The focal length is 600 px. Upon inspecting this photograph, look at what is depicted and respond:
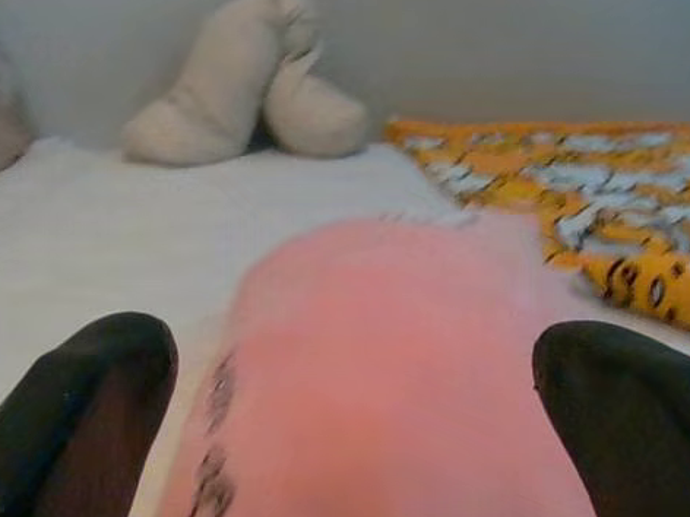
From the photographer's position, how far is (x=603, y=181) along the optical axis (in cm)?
100.8

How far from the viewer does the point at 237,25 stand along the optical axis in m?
1.10

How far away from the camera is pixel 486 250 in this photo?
405 mm

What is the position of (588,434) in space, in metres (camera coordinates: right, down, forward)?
(0.037, 0.027, 0.091)

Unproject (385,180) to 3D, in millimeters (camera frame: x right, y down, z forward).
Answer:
(68, -132, 1033)

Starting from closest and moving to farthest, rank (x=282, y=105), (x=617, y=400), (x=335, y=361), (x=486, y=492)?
(x=617, y=400), (x=486, y=492), (x=335, y=361), (x=282, y=105)

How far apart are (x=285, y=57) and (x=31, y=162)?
0.52 metres

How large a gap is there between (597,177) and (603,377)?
103.6 cm

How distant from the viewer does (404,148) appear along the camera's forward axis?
4.058 ft

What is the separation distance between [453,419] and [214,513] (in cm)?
10.2

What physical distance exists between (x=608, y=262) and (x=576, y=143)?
72.0 cm

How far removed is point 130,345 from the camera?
8.4 centimetres

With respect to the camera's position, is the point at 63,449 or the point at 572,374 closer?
the point at 63,449

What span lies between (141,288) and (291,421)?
425mm

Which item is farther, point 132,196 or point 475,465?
point 132,196

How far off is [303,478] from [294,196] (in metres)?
0.73

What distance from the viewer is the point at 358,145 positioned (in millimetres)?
1184

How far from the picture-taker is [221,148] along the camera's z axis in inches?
44.34

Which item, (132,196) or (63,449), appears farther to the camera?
(132,196)

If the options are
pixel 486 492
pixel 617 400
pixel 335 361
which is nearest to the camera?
pixel 617 400

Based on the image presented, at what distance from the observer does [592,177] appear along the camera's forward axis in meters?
1.03

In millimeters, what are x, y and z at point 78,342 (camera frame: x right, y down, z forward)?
(-37, 12, 82)

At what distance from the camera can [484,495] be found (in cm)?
20.8
